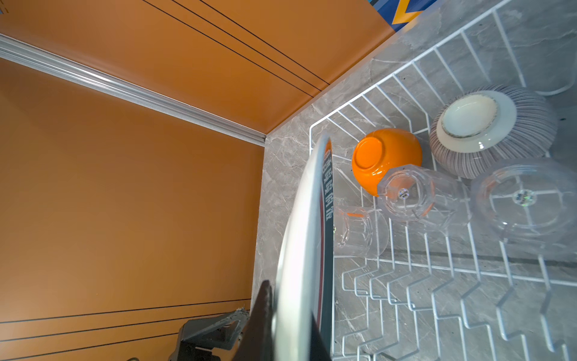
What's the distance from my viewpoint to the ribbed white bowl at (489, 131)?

roughly 215 millimeters

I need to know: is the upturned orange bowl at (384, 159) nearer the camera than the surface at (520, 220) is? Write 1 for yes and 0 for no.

0

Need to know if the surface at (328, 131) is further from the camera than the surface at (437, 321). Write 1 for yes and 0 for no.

1

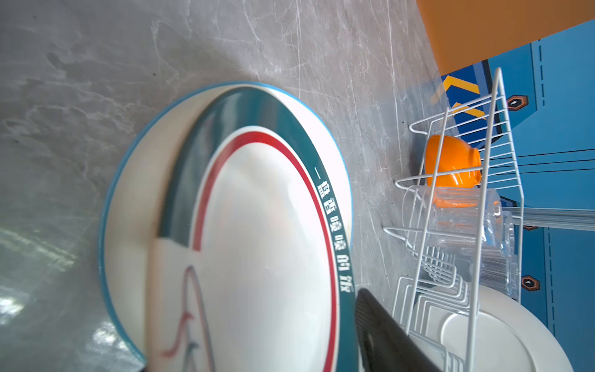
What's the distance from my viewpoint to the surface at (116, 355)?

roughly 120 millimeters

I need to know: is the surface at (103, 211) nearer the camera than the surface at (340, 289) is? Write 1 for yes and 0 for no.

1

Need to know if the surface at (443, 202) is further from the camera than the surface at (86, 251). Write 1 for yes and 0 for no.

1

